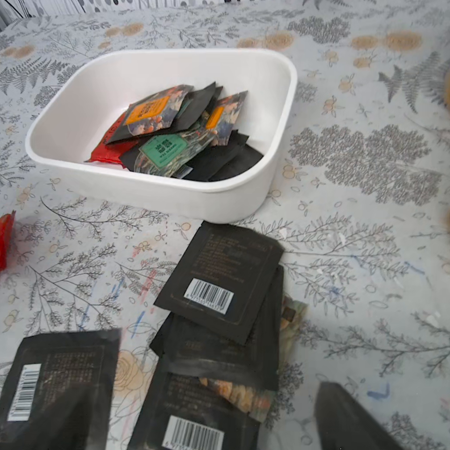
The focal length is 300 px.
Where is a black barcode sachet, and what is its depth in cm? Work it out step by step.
Location: (206, 293)
Edges: (188, 286), (229, 303)
Span in the image = √((229 − 188)² + (303 − 286)²) = 44 px
Actual span ≈ 3.4 cm
Depth = focal length × actual span / span in the image = 300 × 3.4 / 44 = 23.2 cm
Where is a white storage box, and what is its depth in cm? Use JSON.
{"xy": [123, 76], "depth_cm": 35.6}
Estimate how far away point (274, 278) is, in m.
0.230
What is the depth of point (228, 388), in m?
0.193
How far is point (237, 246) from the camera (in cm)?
24.7
